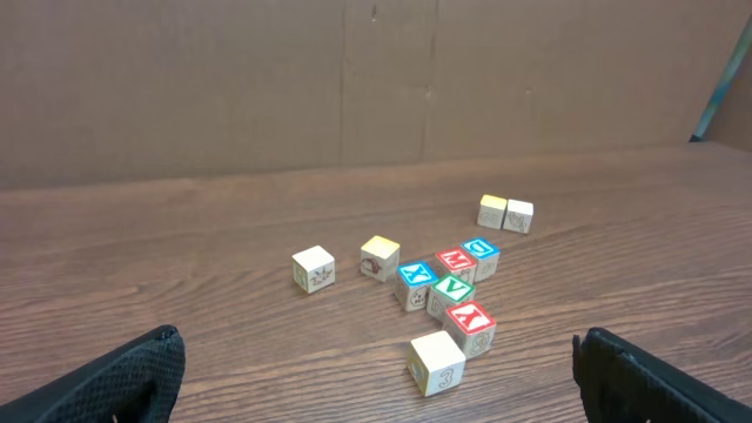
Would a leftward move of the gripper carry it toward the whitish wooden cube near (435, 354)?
No.
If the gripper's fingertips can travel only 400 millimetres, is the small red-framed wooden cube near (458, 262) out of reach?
No.
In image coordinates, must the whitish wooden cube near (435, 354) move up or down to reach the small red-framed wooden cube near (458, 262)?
Up.
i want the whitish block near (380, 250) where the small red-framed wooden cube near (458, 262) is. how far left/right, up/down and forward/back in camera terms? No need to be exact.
Right by 76 millimetres, down by 10 millimetres and back by 10 millimetres.
